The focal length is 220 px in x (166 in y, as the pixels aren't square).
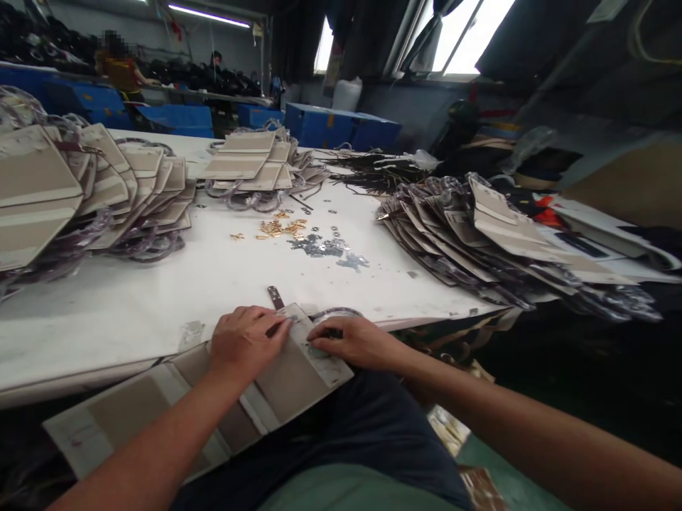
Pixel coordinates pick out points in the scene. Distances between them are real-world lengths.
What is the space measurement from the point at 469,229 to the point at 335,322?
57.9cm

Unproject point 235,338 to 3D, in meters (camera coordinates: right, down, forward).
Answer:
(-0.145, 0.149, 0.283)

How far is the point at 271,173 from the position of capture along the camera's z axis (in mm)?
667

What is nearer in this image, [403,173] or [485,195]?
[485,195]

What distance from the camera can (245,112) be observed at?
342.5 centimetres

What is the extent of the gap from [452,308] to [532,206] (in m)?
0.94

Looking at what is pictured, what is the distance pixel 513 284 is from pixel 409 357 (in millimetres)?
486

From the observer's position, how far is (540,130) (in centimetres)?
138.0

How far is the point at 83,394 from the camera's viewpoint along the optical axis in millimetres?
246

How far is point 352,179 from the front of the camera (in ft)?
3.79

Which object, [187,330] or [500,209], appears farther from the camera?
[500,209]

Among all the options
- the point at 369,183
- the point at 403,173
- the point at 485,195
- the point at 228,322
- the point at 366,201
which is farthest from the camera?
the point at 403,173

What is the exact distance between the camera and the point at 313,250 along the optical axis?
585mm

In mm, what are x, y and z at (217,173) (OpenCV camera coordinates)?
(-381, -338, 638)

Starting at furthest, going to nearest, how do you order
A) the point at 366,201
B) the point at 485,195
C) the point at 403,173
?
the point at 403,173 → the point at 366,201 → the point at 485,195

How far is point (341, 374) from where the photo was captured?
355 millimetres

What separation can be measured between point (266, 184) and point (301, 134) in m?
1.85

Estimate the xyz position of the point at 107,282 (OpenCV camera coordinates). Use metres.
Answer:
(-0.432, 0.067, 0.351)

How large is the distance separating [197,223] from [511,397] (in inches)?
28.12

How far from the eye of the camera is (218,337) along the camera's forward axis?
29.8cm

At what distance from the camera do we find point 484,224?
671 millimetres

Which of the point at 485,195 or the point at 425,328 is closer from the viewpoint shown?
the point at 485,195

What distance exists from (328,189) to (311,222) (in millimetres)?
363
